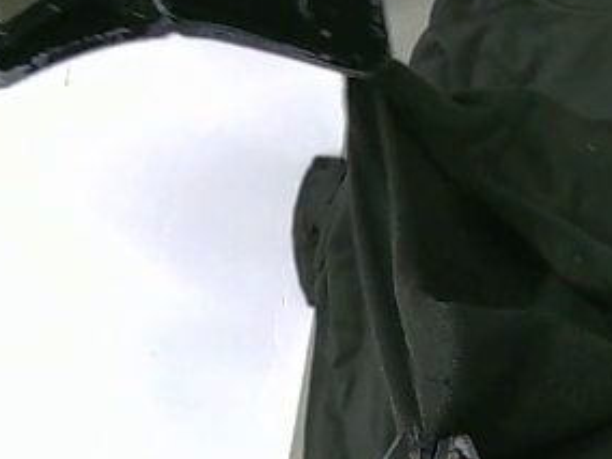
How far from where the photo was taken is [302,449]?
52.7 cm

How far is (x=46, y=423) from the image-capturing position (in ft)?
1.638

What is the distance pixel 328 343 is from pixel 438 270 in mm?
339

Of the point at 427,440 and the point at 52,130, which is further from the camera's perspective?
the point at 52,130

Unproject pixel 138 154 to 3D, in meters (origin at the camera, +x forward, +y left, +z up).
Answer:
(0.527, 0.097, 0.043)

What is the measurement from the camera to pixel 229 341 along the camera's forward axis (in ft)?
1.803

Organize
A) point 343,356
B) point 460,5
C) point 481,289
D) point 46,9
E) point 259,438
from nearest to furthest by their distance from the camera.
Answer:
point 46,9 < point 481,289 < point 460,5 < point 343,356 < point 259,438

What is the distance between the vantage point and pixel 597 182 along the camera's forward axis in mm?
232

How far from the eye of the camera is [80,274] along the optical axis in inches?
20.10

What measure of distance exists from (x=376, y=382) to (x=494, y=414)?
32.3cm

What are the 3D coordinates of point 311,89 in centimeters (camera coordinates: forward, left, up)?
(57.8, -0.5, 9.1)

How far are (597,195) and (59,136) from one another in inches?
13.97

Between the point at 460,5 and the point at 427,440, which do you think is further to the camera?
the point at 460,5

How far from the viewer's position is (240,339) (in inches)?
21.75

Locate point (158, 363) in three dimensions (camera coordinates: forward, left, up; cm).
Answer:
(52.9, 9.0, -8.3)

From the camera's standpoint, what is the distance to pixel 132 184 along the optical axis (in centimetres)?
52.5

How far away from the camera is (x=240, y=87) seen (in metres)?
0.556

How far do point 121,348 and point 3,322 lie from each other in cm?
6.7

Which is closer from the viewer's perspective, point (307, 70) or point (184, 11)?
point (184, 11)

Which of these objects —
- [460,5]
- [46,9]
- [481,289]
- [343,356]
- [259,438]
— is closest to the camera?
[46,9]

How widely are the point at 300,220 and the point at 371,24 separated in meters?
0.328

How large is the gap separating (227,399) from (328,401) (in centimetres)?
7.3

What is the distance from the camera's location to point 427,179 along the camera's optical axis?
0.197 meters
